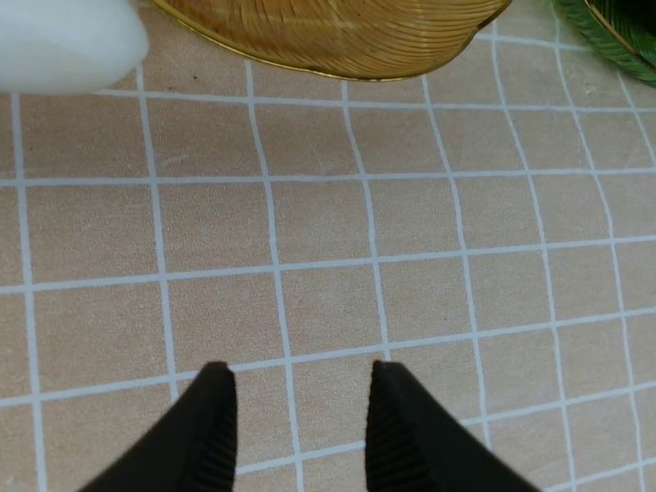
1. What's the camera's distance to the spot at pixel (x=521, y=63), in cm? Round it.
36cm
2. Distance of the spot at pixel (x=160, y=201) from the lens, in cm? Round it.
25cm
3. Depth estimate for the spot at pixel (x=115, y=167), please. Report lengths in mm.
245mm
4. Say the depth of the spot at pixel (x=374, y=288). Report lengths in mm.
287mm
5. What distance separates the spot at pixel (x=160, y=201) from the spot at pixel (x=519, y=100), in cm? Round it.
21cm
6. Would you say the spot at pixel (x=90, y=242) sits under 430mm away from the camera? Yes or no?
yes
